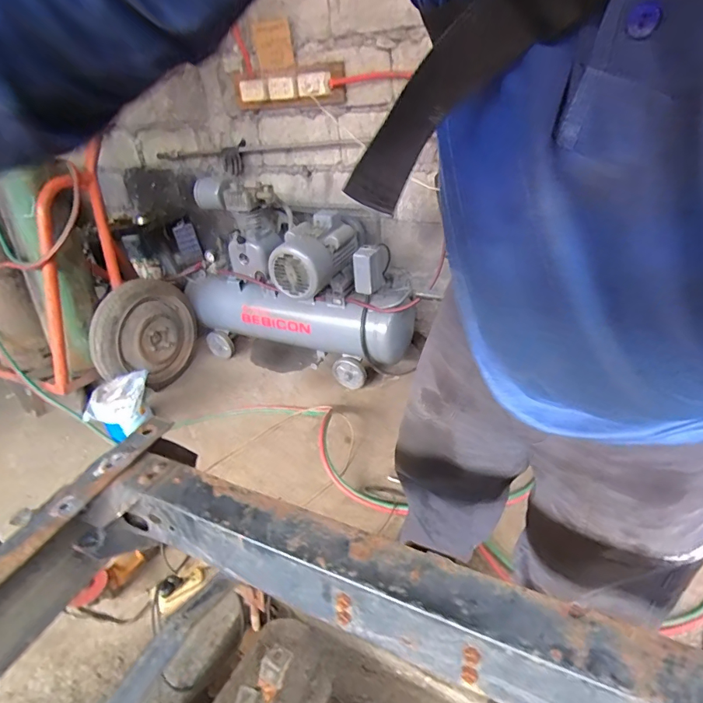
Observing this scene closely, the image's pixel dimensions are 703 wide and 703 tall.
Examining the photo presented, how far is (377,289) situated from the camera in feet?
5.735

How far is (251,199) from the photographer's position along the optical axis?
1896 mm

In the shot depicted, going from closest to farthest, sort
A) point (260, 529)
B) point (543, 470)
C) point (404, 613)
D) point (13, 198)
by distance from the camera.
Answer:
point (404, 613), point (260, 529), point (543, 470), point (13, 198)

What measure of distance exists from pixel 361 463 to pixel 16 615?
1.096 m

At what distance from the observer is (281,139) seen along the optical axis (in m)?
2.145

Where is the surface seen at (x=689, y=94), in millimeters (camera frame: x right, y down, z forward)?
(134, -102, 174)

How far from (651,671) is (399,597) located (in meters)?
0.195

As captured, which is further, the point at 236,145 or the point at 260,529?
the point at 236,145

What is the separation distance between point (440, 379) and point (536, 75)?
501mm

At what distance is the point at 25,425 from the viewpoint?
179.7 centimetres

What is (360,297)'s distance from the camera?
178.7cm

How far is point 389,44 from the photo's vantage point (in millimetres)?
1644

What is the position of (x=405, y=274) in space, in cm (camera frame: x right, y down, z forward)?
(26.4, -37.8, 213.9)

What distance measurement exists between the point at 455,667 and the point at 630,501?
10.05 inches

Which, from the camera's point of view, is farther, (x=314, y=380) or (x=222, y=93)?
(x=222, y=93)

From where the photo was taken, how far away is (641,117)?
7.53 inches

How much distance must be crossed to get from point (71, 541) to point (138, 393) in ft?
3.744

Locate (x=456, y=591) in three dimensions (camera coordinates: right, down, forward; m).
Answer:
(0.094, 0.216, 0.394)

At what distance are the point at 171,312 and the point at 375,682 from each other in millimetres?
1684

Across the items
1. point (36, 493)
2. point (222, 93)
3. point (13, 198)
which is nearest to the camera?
point (36, 493)

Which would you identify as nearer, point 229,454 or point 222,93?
point 229,454

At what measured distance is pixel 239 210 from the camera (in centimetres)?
193.1

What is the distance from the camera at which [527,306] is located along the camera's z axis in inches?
12.86
